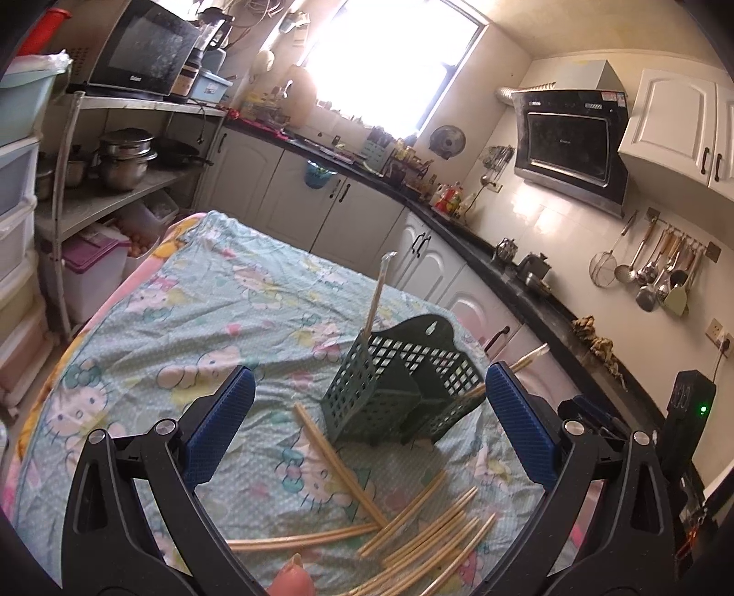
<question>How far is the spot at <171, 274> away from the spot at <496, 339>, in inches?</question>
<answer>32.2 inches</answer>
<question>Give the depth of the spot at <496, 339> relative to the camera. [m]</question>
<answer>0.770 meters</answer>
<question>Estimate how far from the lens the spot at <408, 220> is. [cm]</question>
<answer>164.4 centimeters</answer>
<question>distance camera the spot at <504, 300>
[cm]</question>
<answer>79.8 centimeters</answer>
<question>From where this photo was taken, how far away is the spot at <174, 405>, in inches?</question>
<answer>8.8 inches</answer>
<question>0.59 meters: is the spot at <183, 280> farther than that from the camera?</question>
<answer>no</answer>
